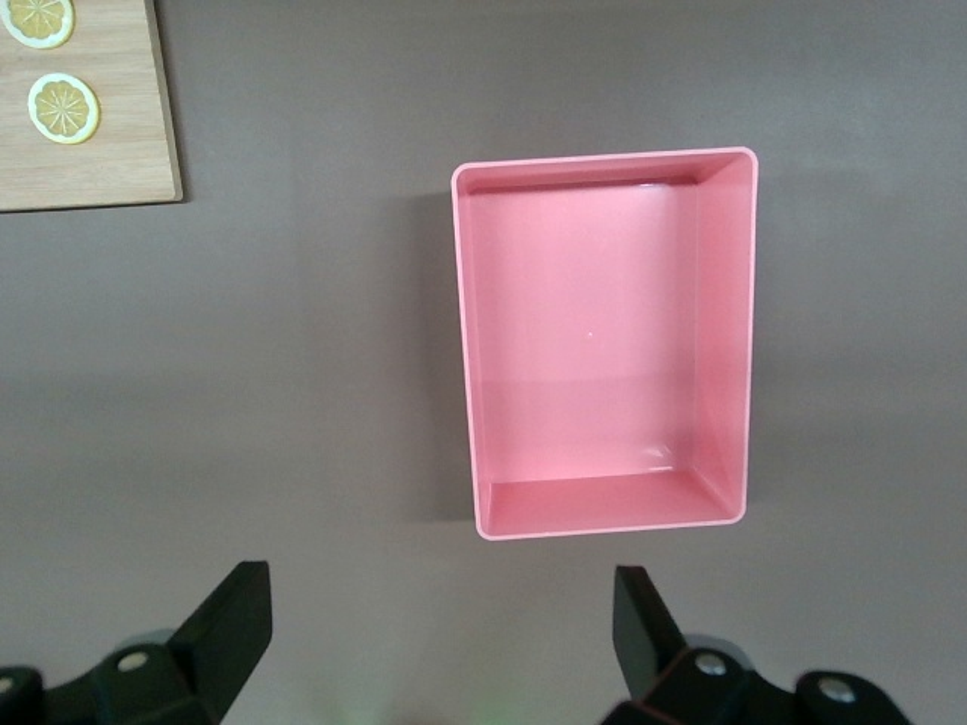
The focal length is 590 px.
Moving straight along its axis, the tool tip reaches the level of the pink bin at (606, 265) after 416 millimetres.
For a straight-on approach to the pink bin at (606, 265), shift the end effector 130 millimetres to the right and 109 millimetres up.
